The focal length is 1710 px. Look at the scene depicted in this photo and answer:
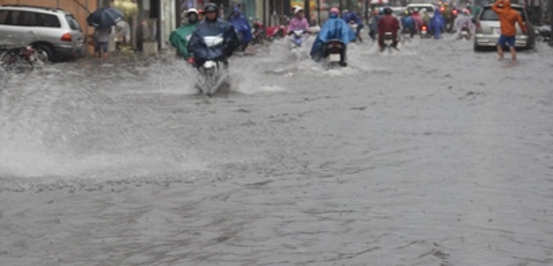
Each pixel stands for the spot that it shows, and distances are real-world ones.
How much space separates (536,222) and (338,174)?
11.3ft

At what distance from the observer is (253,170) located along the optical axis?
14841 mm

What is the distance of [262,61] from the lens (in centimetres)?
4804

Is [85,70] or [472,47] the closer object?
[85,70]

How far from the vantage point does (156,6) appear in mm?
68730

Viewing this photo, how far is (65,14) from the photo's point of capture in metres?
45.1

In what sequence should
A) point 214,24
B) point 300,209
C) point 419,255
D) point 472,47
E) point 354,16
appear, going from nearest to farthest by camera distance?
point 419,255
point 300,209
point 214,24
point 354,16
point 472,47

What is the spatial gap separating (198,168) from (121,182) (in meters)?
1.38

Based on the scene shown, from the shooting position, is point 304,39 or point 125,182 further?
point 304,39

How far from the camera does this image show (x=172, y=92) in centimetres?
2907

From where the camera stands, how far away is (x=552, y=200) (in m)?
12.6

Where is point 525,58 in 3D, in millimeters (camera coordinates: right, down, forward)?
(7038, -2105, 48364)

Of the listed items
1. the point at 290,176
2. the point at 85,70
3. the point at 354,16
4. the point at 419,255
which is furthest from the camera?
the point at 354,16

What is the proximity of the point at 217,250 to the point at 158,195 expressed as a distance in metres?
2.82

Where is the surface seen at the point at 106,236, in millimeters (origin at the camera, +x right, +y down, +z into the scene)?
(-1068, 653, 10680)

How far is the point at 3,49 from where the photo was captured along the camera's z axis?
35.9 m

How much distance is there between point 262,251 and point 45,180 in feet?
14.2

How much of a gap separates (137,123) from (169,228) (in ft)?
32.9

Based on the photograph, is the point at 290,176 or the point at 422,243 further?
the point at 290,176

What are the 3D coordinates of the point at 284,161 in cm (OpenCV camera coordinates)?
(7, 26, 1581)

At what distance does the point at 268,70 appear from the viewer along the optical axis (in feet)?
130

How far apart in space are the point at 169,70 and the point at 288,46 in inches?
540

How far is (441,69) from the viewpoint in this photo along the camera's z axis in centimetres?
4019
